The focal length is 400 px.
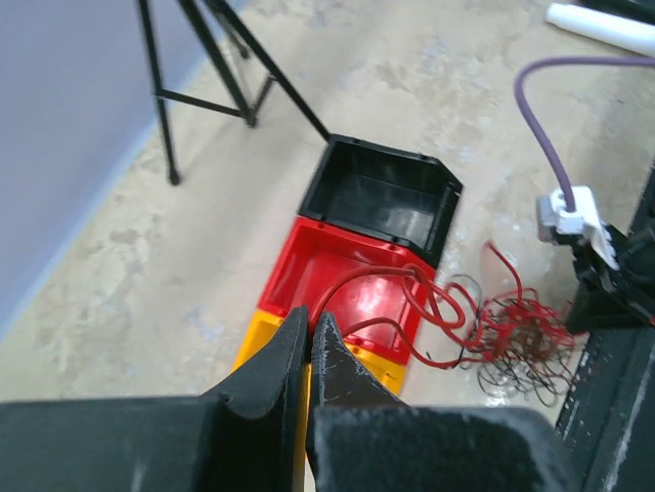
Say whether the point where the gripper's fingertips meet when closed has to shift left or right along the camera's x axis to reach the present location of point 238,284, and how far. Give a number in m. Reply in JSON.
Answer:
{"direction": "left", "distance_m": 0.123}

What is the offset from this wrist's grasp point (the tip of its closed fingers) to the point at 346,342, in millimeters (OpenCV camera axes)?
(21, 76, 283)

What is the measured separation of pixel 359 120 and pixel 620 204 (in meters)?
0.37

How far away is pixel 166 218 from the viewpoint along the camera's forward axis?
60.4 centimetres

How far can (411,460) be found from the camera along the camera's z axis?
3.1 cm

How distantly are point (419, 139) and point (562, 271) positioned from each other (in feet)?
0.86

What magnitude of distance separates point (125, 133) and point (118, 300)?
0.922ft

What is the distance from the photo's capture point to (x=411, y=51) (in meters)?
0.64

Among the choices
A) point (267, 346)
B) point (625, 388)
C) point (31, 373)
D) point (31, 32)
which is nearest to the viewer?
point (267, 346)

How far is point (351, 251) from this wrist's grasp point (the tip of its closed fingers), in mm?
358

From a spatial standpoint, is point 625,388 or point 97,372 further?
point 97,372

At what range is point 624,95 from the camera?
55.8 centimetres

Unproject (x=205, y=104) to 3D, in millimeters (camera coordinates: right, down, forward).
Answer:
(-179, -202, 552)

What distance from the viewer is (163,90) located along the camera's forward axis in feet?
1.59

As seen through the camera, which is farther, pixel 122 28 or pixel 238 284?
pixel 122 28

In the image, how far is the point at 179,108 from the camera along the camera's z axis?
67.1cm

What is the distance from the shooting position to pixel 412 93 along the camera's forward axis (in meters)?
0.61

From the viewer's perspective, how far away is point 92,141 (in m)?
0.62

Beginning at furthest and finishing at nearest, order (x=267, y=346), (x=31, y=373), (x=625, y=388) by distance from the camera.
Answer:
1. (x=31, y=373)
2. (x=625, y=388)
3. (x=267, y=346)

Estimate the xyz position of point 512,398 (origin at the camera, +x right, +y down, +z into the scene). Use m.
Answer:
(0.206, 0.172, 0.459)

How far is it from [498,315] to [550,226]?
18.0 centimetres

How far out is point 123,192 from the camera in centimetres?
63.2

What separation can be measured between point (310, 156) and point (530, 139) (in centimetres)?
31.6

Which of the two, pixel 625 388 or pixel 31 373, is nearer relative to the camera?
pixel 625 388

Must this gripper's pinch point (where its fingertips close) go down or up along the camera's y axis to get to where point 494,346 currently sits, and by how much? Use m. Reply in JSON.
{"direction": "down", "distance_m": 0.092}

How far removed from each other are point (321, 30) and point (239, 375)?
717mm

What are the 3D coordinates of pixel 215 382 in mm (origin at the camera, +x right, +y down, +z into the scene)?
(-154, 173, 515)
